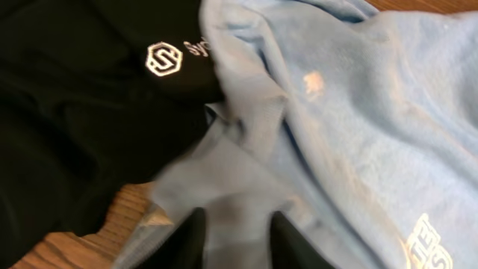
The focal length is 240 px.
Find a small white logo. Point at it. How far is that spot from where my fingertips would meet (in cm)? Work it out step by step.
Where the fingertips would meet: pixel (237, 220), depth ≈ 9.5 cm
Small white logo: pixel (165, 55), depth ≈ 12.3 cm
Ahead = object depth - fingertip depth = 12.3 - 9.5 = 2.8 cm
Right of the fingertips ≈ -3.7 cm
Down from the fingertips ≈ -7.4 cm
Distance = sqrt(ahead^2 + right^2 + down^2) = sqrt(2.8^2 + (-3.7)^2 + (-7.4)^2) = 8.7 cm
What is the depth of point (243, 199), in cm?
13.9
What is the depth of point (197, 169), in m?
0.138
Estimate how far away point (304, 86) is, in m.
0.167
